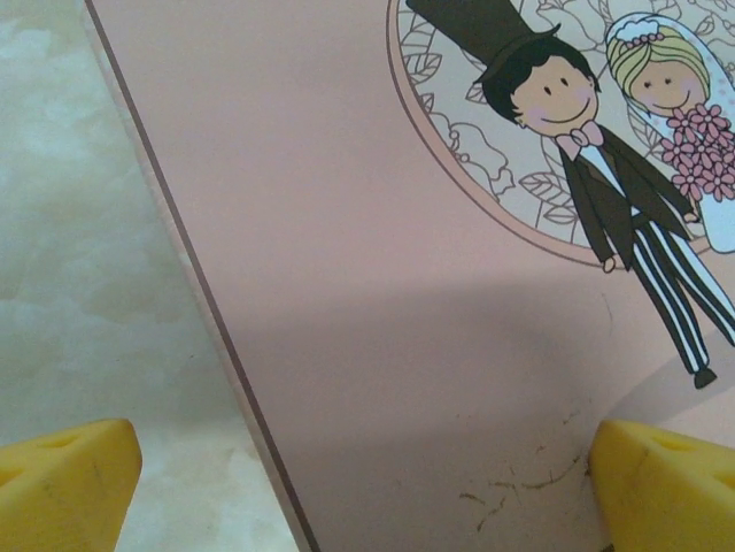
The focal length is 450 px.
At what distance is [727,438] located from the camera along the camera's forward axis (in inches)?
4.08

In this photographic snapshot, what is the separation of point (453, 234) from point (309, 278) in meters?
0.039

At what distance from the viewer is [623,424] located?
0.285 feet

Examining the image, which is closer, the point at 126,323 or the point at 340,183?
the point at 340,183

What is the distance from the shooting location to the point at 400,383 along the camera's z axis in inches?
4.50

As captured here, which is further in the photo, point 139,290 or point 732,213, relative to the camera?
point 139,290

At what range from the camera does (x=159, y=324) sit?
0.169 metres

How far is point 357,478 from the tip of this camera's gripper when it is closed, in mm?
21

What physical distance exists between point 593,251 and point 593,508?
0.199 ft

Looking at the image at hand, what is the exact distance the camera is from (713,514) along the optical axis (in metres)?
0.063

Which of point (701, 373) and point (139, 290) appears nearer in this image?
point (701, 373)

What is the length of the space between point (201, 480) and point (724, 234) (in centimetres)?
17.9

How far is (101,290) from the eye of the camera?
169 millimetres

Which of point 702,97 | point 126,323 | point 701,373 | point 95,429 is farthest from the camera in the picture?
point 126,323

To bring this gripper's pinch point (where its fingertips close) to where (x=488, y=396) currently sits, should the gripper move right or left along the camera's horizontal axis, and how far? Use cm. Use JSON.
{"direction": "right", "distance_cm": 3.2}

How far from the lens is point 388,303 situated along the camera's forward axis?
117 mm

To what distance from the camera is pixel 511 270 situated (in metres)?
0.114

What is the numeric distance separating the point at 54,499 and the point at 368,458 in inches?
2.55

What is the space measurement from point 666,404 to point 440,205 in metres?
0.073

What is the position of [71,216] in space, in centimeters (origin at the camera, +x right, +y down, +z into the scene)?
(-11.2, -2.4, 17.4)

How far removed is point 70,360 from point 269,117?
11.6 cm

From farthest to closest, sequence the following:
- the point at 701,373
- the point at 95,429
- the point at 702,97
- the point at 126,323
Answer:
the point at 126,323
the point at 702,97
the point at 701,373
the point at 95,429

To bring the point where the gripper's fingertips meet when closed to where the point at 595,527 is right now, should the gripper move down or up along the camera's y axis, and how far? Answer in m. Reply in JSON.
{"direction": "down", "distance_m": 0.018}

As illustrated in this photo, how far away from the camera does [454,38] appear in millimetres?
128

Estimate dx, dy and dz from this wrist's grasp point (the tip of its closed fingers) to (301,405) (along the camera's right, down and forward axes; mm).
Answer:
(-15, -3, 18)

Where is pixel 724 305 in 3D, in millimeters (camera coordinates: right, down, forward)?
(93, 7, 114)

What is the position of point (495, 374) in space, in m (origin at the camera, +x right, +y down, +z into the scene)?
(0.034, 0.024, 0.115)
